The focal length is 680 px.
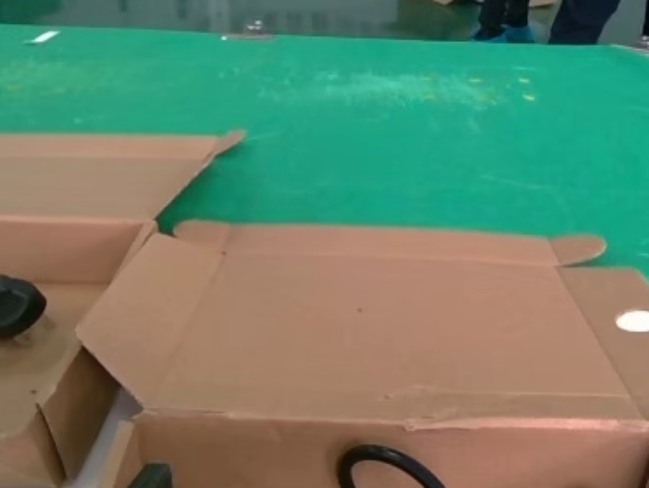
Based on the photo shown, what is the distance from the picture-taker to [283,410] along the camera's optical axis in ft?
1.061

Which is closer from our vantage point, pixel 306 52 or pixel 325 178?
pixel 325 178

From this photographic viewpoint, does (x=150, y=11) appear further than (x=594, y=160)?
Yes

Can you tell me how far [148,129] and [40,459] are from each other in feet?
1.444

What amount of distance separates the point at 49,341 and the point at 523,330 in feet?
0.970

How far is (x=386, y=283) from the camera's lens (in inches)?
16.89

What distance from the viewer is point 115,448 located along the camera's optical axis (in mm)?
307

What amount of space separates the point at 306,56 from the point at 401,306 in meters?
0.586

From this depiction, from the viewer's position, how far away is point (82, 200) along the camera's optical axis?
1.723 ft

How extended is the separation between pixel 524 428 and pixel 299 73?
636 millimetres

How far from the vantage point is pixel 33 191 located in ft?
1.804

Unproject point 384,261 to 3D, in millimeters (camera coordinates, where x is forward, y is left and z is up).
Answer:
(456, -40, -11)

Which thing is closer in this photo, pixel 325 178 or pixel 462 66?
pixel 325 178

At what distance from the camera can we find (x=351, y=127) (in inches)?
27.70

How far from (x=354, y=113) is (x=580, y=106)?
25.3 cm

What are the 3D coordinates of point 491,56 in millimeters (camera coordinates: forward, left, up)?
(894, -226, 253)

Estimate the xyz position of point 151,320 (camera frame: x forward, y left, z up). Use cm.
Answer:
(37.5, 9.2, -4.1)

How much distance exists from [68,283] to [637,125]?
1.862ft

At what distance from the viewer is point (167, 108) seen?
76.4 centimetres

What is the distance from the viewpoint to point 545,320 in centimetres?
38.7

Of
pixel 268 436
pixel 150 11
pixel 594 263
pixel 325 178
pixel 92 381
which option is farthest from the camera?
pixel 150 11

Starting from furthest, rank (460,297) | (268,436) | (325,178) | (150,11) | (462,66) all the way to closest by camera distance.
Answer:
(150,11) > (462,66) > (325,178) > (460,297) > (268,436)

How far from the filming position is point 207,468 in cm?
33.2
